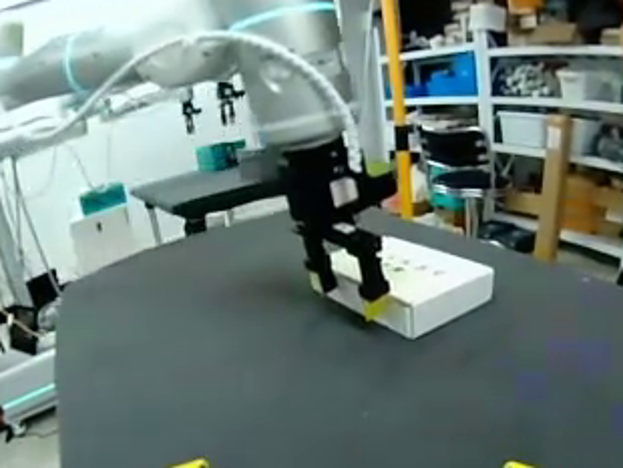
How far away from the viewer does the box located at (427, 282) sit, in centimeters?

Roughly 47 centimetres

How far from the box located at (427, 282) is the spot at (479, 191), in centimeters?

Roughly 140 centimetres

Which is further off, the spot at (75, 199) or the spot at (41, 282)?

The spot at (75, 199)

